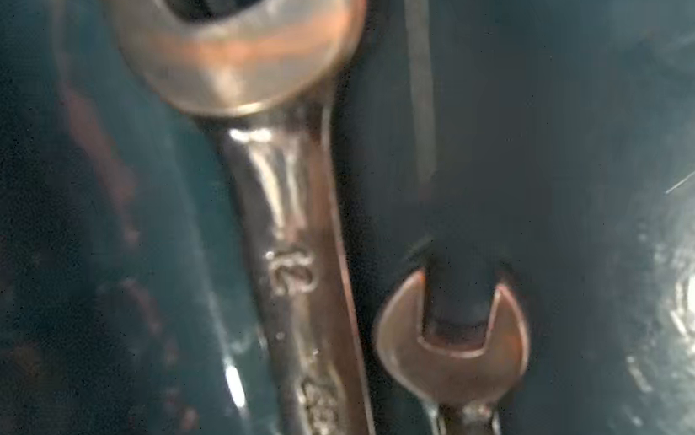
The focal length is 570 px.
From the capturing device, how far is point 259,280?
74 millimetres

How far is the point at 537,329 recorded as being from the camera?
0.073m

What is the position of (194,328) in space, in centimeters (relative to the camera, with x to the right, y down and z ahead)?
(-1.9, 1.4, 8.5)

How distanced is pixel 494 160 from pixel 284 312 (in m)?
0.031

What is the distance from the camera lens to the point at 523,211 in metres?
0.069

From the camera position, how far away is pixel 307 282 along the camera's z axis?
72mm

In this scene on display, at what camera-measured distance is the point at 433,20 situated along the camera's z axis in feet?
0.214

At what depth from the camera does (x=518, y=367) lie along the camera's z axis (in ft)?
0.229

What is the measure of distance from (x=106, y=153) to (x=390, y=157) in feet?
0.111

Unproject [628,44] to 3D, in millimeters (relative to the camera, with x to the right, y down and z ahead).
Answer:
(31, -19, 60)

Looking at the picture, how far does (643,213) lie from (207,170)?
54mm

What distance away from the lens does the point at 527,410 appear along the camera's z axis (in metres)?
0.077

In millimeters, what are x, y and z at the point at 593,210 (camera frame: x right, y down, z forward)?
(30, -1, 66)

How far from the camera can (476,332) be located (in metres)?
0.072

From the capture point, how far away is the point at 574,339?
72 millimetres

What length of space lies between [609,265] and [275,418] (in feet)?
0.168

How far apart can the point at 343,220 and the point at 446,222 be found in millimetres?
12
